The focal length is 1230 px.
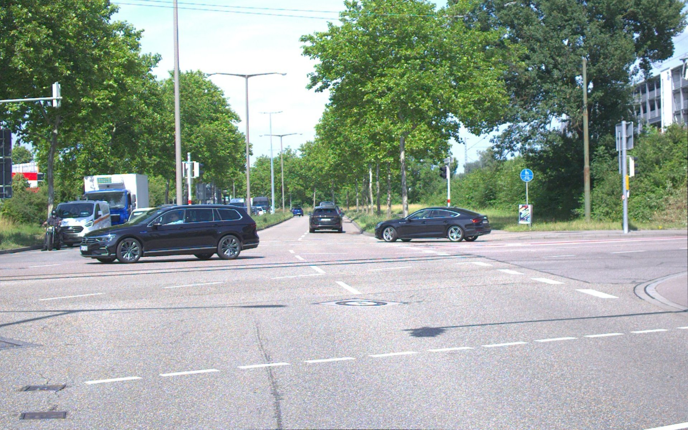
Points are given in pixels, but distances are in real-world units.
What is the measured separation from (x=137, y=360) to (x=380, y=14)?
4926cm

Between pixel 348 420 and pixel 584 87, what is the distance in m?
56.9

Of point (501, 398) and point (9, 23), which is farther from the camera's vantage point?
point (9, 23)

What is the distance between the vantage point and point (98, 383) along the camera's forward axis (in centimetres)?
986

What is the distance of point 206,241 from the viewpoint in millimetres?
31968

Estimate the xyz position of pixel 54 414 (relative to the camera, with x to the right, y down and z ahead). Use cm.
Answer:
(-202, 142, 862)

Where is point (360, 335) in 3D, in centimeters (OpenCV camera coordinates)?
(20, 133, 1317)

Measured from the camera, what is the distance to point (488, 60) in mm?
58052

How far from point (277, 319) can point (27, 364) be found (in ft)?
14.1

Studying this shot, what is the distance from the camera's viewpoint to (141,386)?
9.69 meters

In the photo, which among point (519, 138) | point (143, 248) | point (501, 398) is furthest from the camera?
point (519, 138)

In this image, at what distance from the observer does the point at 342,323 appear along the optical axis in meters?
14.3

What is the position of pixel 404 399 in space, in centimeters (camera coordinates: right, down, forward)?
(46, 137, 898)

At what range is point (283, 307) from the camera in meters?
16.4

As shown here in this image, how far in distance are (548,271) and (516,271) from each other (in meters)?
0.64

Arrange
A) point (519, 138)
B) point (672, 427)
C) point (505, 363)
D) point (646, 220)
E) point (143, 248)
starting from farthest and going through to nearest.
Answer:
point (519, 138)
point (646, 220)
point (143, 248)
point (505, 363)
point (672, 427)

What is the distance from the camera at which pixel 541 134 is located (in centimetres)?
6697

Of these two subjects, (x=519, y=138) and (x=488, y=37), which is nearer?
(x=488, y=37)

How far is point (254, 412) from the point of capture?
8.49m

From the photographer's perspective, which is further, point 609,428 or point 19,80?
point 19,80

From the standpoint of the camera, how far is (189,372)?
1044 centimetres

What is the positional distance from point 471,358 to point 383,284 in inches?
368

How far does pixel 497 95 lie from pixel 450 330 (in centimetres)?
4436
